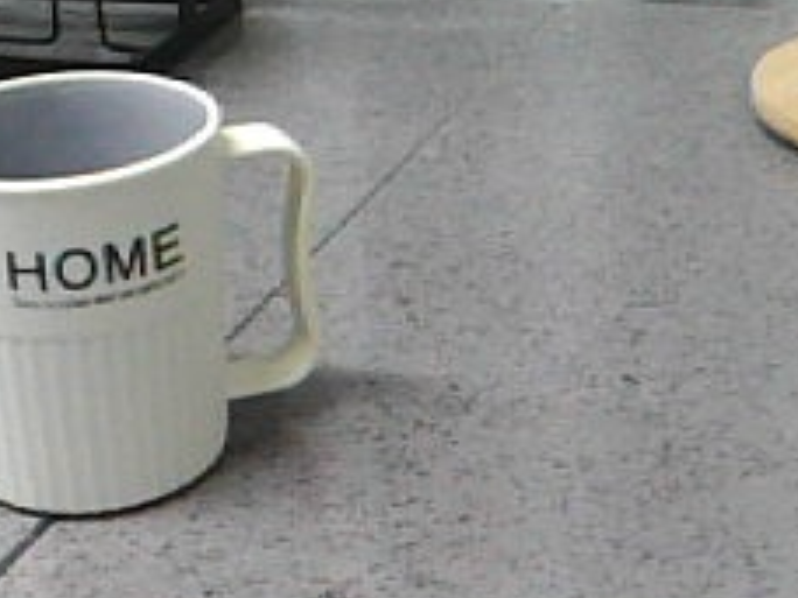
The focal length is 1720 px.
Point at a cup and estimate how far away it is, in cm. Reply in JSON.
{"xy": [71, 194], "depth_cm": 40.2}
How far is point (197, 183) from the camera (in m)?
0.421
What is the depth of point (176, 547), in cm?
44.0
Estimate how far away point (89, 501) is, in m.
0.451
